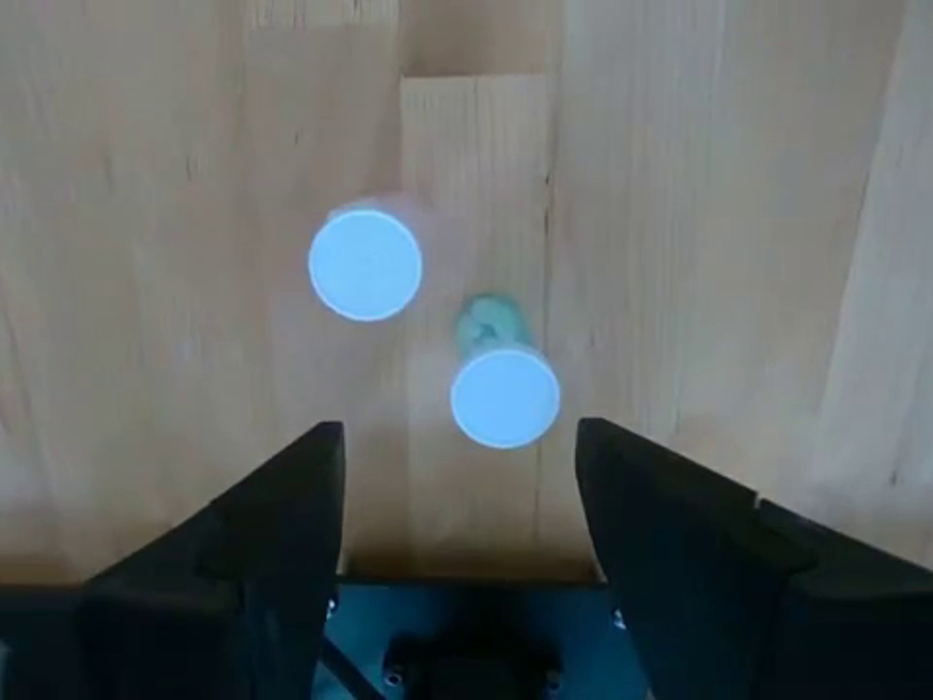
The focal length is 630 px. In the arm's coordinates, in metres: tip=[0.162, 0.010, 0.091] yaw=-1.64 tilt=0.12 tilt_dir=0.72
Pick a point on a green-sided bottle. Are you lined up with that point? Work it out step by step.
Green-sided bottle: pixel (506, 391)
Going straight down, the gripper lands at: (460, 377)
Offset right in the picture ≈ 0.010 m
Offset up in the picture ≈ -0.003 m
Picture right, in the arm's axes = (cos(yaw), sin(yaw)) = (cos(-1.64), sin(-1.64)) = (-0.069, -0.998)
Picture up, in the arm's axes = (-sin(yaw), cos(yaw)) = (0.998, -0.069)
Move = offset right · picture right + offset up · picture up = 0.010 · (-0.069, -0.998) + (-0.003) · (0.998, -0.069) = (-0.004, -0.010) m
Target = tip + move = (0.162, 0.010) + (-0.004, -0.010) = (0.158, 0.000) m
Length of the move = √((-0.004)² + (-0.010)²) = 0.011 m
Lined up (within 0.02 m)? 0.011 < 0.02, so yes
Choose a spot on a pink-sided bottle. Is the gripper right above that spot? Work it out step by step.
Pink-sided bottle: pixel (368, 263)
Going straight down, the gripper lands at: (460, 377)
Offset right in the picture ≈ -0.022 m
Offset up in the picture ≈ 0.028 m
Picture right, in the arm's axes = (cos(yaw), sin(yaw)) = (cos(-1.64), sin(-1.64)) = (-0.069, -0.998)
Picture up, in the arm's axes = (-sin(yaw), cos(yaw)) = (0.998, -0.069)
Move = offset right · picture right + offset up · picture up = -0.022 · (-0.069, -0.998) + 0.028 · (0.998, -0.069) = (0.029, 0.020) m
Target = tip + move = (0.162, 0.010) + (0.029, 0.020) = (0.191, 0.030) m
Length of the move = √(0.029² + 0.020²) = 0.035 m
Lined up (within 0.02 m)? 0.035 ≥ 0.02, so no
